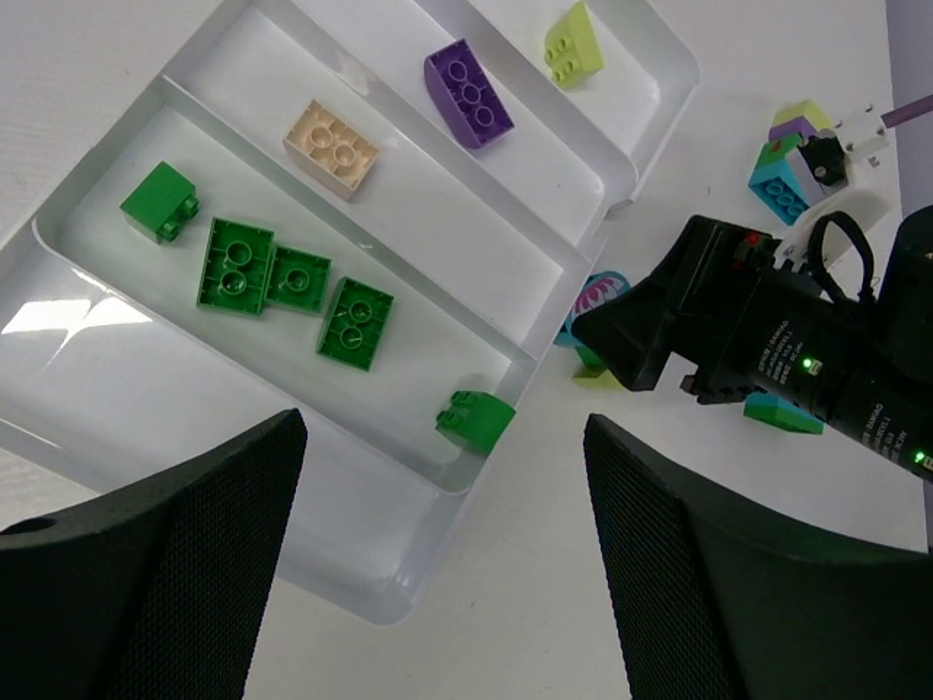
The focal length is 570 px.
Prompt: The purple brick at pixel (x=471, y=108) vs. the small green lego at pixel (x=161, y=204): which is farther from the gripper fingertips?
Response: the purple brick

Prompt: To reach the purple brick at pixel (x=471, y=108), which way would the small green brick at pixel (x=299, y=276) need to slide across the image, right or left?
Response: right

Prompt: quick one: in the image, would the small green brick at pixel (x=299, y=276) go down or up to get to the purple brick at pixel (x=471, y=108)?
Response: up

